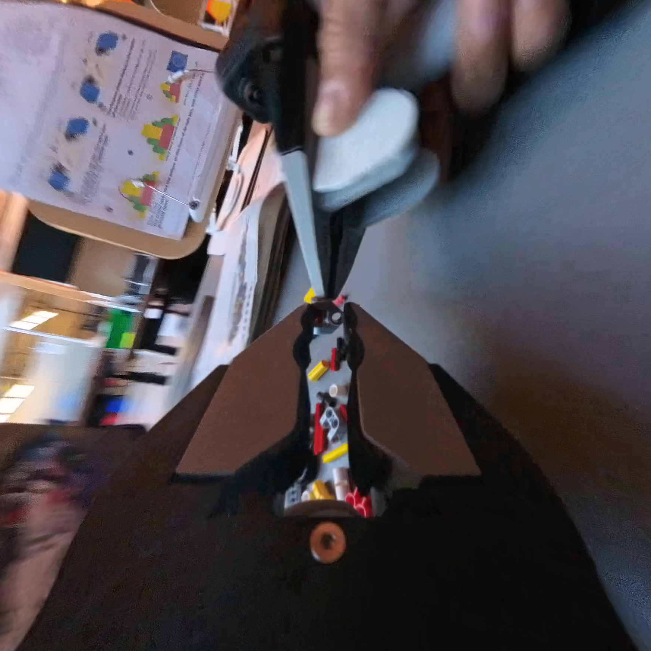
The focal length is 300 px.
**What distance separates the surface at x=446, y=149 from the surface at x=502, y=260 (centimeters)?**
6.5

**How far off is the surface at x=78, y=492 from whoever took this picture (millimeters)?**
430

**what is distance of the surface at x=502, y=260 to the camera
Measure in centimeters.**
12.5

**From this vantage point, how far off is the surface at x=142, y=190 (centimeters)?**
42.8

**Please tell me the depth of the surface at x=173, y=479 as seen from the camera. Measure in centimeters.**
6.3

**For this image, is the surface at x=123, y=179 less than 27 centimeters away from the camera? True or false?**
False.

